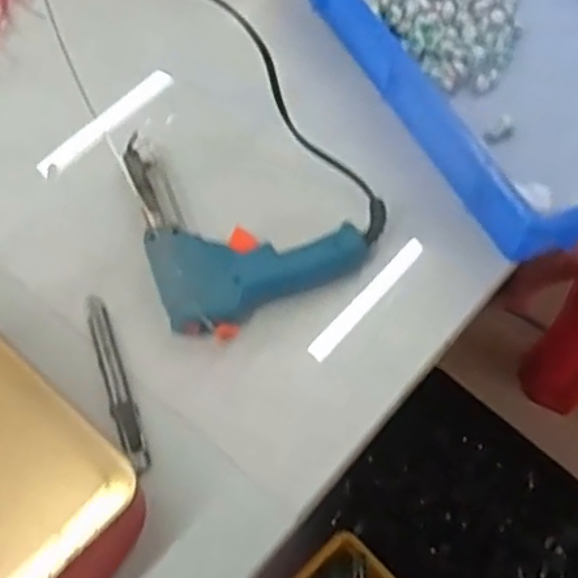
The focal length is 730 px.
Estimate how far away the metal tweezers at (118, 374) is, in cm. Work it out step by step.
Opposite edges: (89, 297), (143, 473)
Actual size parallel to the image plane ≈ 12.4 cm
Size in pixels = √((143 - 89)² + (473 - 297)²) = 184 px
Depth = focal length × actual size / size in pixels = 730 × 12.4 / 184 = 49.2 cm
